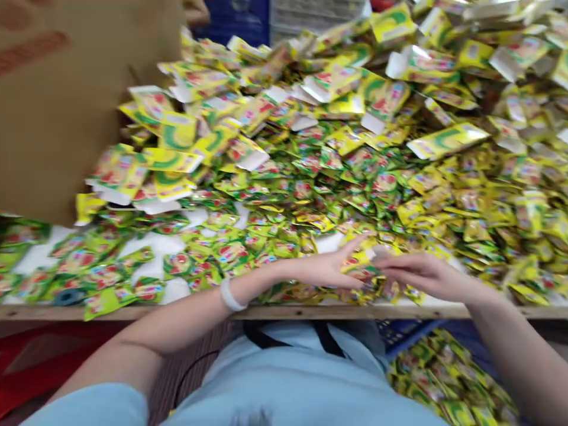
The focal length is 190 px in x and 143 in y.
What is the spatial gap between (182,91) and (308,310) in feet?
1.833

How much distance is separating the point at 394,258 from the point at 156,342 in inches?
12.31

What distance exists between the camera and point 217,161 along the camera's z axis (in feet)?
1.289

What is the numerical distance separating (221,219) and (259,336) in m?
0.282

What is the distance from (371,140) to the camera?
352mm

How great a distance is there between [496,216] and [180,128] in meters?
0.657

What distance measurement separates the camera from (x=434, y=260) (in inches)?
8.38

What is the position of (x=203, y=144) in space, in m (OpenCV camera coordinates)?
(-0.151, -0.171, 0.366)

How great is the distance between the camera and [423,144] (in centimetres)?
33.9

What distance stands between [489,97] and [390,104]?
0.188 meters

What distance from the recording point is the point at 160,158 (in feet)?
1.140

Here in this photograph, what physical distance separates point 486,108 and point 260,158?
45.6 cm

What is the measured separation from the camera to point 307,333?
31.9cm

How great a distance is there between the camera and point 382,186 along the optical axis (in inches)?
14.29

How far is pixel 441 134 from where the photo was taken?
335 millimetres

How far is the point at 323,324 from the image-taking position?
33.1 centimetres

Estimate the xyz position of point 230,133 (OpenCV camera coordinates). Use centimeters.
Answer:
(-9.5, -19.0, 34.5)

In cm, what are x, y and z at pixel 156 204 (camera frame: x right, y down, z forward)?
(-22.3, -2.1, 34.9)
